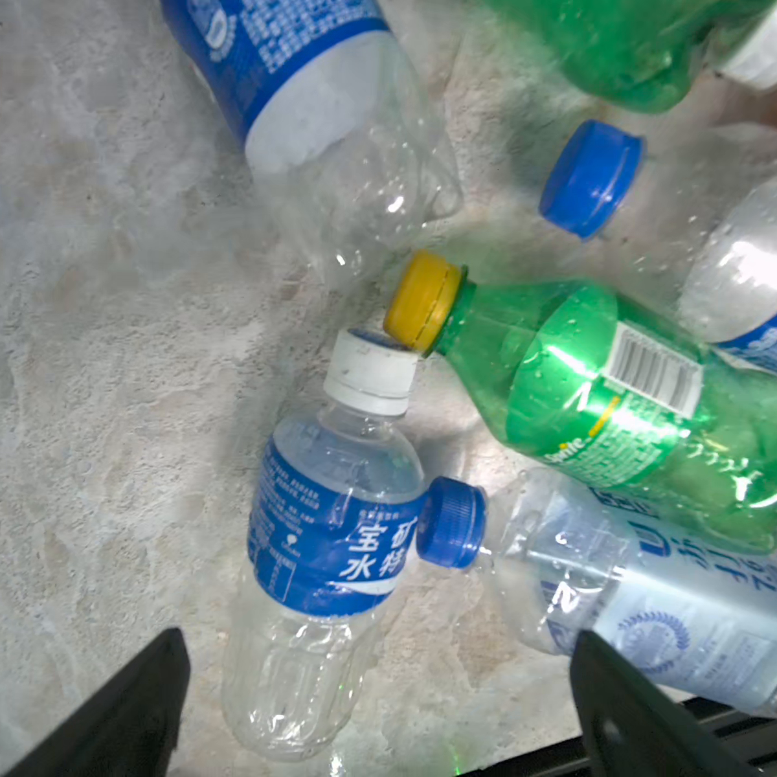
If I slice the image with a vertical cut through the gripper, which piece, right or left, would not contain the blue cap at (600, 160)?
left

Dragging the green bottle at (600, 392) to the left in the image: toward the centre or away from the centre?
toward the centre

